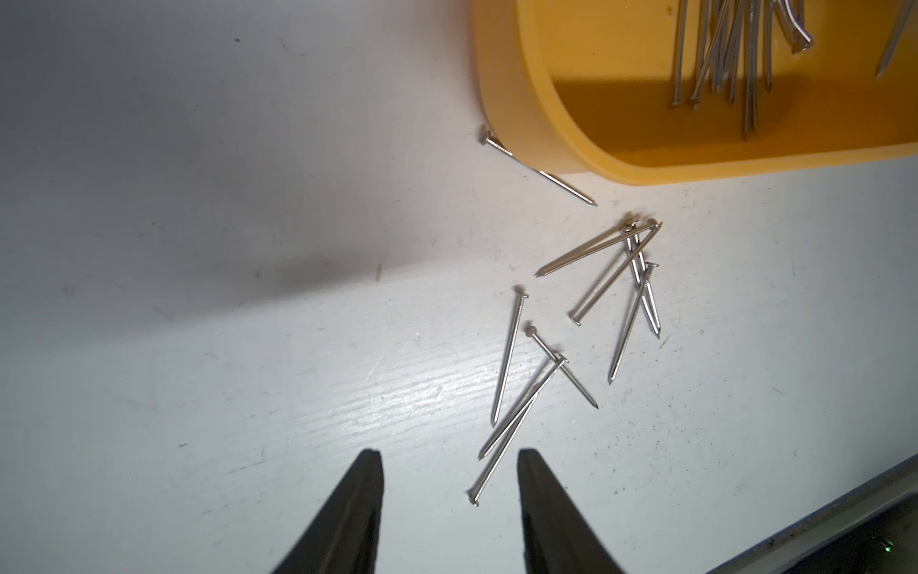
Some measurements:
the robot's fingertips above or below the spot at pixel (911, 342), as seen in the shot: Below.
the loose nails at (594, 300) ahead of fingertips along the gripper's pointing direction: 10 cm.
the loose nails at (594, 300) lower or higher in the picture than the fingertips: Higher.
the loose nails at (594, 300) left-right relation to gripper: Right.
